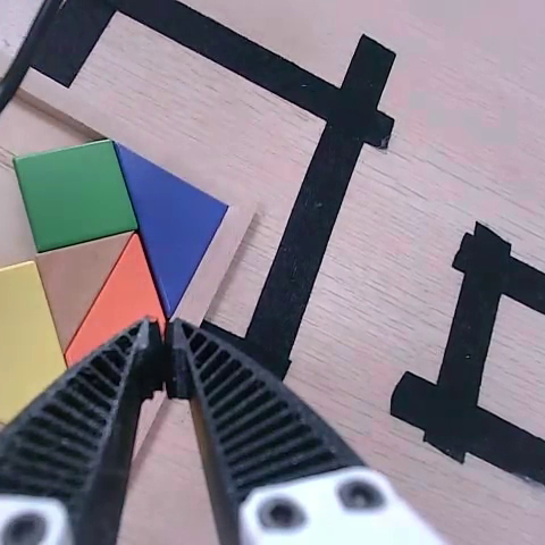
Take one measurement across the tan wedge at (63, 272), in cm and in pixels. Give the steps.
True size ≈ 2.3 cm
Edge pixels: (37, 257), (98, 293)
Size in the image = sqrt((98 - 37)^2 + (293 - 257)^2) = 71 px
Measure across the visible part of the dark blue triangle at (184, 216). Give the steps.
True size ≈ 3.5 cm
Edge pixels: (139, 231), (225, 203)
Size in the image = sqrt((225 - 139)^2 + (231 - 203)^2) = 90 px
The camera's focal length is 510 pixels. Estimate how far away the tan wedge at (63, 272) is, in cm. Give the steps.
Distance = focal length * true size / size in the image = 510 * 2.3 / 71 = 16.5 cm
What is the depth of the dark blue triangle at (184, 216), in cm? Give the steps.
Distance = focal length * true size / size in the image = 510 * 3.5 / 90 = 19.8 cm
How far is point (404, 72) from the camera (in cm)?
23.9
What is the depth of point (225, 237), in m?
0.196
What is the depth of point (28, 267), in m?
0.171
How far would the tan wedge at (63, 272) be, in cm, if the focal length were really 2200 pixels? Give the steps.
Distance = focal length * true size / size in the image = 2200 * 2.3 / 71 = 71.3 cm
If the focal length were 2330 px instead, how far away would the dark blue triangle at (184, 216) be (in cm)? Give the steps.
Distance = focal length * true size / size in the image = 2330 * 3.5 / 90 = 90.6 cm
